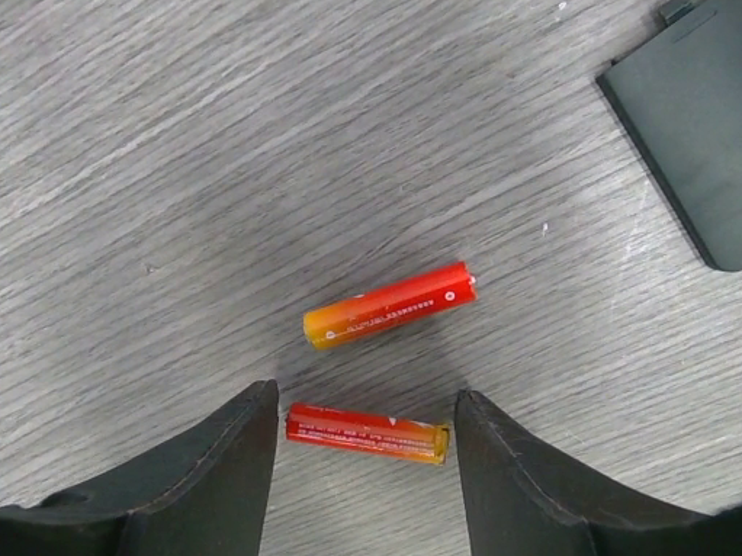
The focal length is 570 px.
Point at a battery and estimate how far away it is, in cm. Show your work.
Pixel: (410, 299)
Edge pixels: (305, 334), (473, 279)
Size in pixels = √((473 - 305)² + (334 - 279)²) = 177 px
Physical size ≈ 4.3 cm
Depth = focal length × physical size / size in pixels = 570 × 4.3 / 177 = 13.8 cm
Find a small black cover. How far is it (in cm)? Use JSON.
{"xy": [726, 102], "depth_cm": 12.3}
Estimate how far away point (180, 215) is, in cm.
14.7
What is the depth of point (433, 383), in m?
0.151
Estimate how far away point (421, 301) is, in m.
0.136
